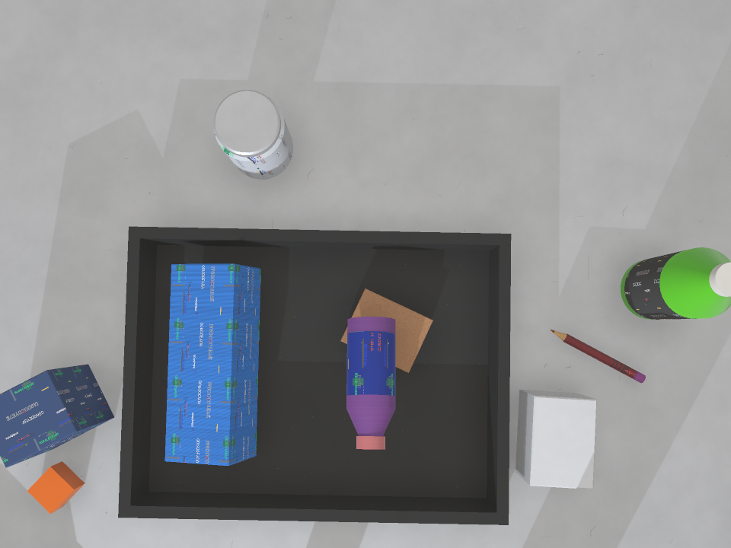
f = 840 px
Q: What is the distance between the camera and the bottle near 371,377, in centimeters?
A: 85
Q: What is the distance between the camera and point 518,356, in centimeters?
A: 94
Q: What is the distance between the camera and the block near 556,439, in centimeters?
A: 85
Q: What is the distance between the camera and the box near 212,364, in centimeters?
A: 86
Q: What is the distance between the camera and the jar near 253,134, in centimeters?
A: 82
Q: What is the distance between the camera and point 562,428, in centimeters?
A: 85
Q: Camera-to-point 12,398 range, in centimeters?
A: 81
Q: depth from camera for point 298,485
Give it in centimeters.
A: 93
